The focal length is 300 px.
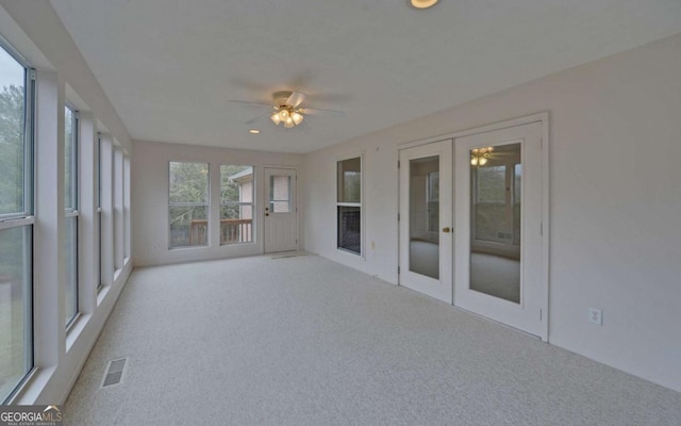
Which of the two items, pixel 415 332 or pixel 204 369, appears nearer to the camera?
pixel 204 369

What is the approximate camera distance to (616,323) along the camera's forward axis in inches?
90.5

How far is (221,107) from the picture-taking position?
3.54 meters

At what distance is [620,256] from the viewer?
2285 millimetres

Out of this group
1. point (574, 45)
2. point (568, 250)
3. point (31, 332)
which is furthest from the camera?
point (568, 250)

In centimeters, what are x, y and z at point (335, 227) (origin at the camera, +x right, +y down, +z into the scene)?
(-10, 29, 605)

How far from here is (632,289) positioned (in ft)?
7.30

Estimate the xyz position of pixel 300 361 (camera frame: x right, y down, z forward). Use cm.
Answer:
(-32, 117, 235)

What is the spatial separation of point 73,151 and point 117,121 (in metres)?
1.66

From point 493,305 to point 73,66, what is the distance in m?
4.22

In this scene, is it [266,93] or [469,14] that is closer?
[469,14]

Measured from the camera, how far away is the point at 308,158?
7.05 meters

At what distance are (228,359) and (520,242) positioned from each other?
2.89 m

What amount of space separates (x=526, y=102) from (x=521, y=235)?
4.20ft

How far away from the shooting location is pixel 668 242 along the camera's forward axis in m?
2.07

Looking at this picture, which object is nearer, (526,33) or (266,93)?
(526,33)

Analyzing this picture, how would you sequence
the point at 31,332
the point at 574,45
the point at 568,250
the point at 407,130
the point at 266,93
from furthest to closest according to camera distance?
the point at 407,130 > the point at 266,93 > the point at 568,250 > the point at 574,45 > the point at 31,332

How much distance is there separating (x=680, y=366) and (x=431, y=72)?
9.17ft

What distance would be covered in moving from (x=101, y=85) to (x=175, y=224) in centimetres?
349

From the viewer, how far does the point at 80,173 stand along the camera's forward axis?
8.54 ft

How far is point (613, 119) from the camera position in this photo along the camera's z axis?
7.55 feet

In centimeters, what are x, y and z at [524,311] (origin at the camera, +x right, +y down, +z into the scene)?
(179, 96, 290)

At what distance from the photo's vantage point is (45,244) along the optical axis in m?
1.77
